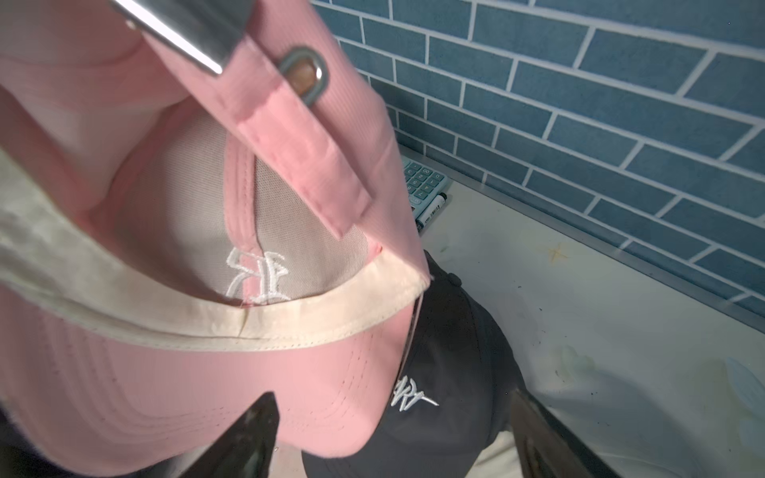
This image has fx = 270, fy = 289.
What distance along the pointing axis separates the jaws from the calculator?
37.4 centimeters.
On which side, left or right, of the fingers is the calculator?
Right.
